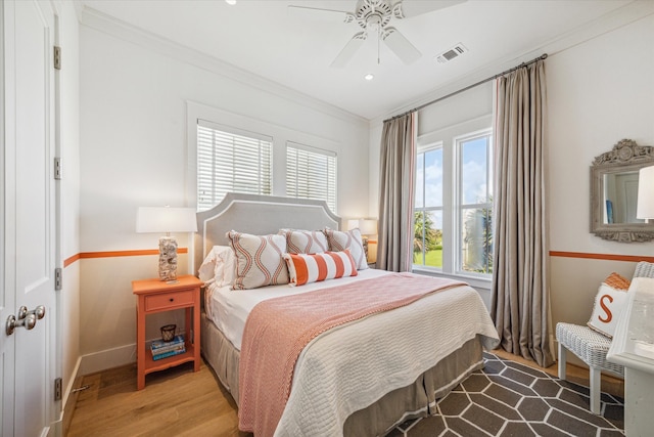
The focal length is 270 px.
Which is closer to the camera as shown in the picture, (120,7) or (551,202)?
(120,7)

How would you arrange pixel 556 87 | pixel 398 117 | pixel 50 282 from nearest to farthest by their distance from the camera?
pixel 50 282 → pixel 556 87 → pixel 398 117

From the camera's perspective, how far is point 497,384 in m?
2.03

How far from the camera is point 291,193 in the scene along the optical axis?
345 cm

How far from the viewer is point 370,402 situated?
4.30 ft

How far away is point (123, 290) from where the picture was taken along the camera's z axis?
2.30 m

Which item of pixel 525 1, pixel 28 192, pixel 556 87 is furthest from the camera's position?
pixel 556 87

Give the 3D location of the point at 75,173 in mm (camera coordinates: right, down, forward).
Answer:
(-1839, -328, 1938)

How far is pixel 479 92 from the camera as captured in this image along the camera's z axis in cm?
301

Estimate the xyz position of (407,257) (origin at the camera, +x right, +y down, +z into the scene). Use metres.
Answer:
(1.08, 0.52, 3.58)

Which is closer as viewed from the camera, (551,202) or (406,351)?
(406,351)

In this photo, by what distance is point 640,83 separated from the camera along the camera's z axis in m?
2.08

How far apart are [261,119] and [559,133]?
3.05m

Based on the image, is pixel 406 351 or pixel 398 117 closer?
pixel 406 351

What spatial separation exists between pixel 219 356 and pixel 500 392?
6.88 feet

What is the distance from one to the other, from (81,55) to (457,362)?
381cm

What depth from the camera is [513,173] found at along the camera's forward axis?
262 cm

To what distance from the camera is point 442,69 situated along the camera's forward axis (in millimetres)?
2918

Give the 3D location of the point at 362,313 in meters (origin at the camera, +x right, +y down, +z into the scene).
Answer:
(0.20, 0.53, 1.49)

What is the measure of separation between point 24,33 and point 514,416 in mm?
3185

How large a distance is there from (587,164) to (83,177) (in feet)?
13.9

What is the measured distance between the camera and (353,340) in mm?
1302

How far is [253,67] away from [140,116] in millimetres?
1250
